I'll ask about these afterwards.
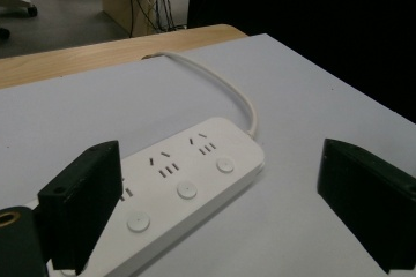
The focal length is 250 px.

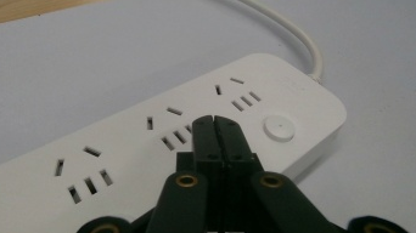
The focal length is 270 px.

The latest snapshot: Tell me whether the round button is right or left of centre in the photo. right
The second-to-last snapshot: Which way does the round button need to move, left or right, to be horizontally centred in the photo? right
